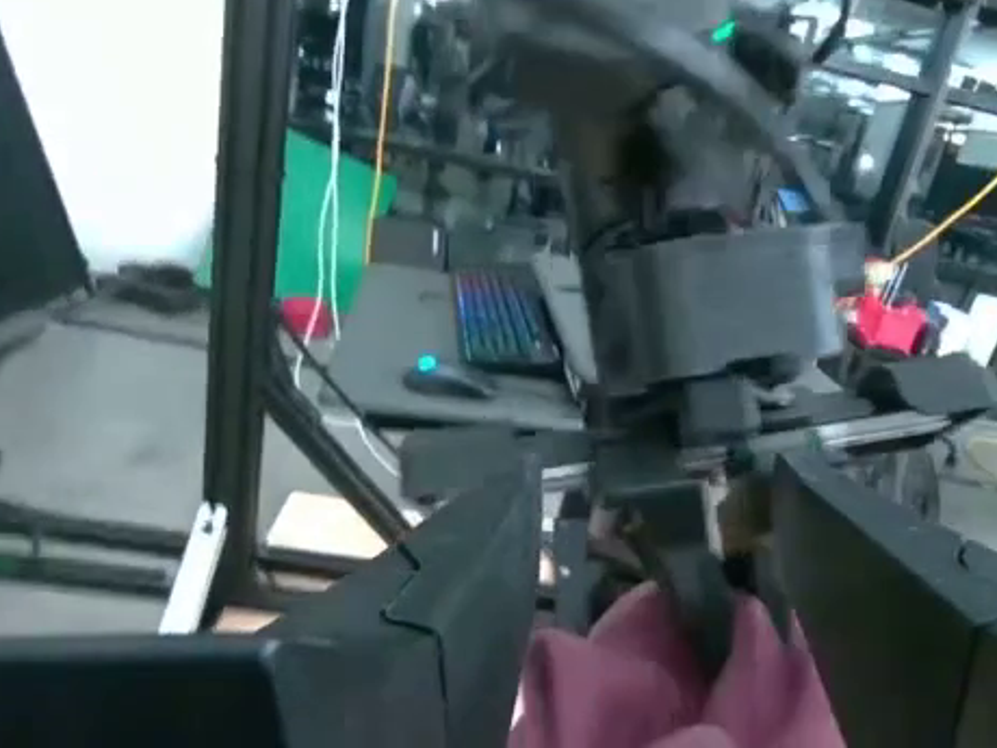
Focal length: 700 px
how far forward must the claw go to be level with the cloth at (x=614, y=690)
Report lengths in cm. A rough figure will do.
6 centimetres from the fingertips.
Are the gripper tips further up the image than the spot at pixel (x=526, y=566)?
Yes.
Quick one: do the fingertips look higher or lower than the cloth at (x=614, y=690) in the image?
In the image, the fingertips appear higher than the cloth at (x=614, y=690).
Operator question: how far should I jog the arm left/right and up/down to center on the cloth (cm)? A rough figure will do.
Shift it 1 centimetre to the left and 10 centimetres down.
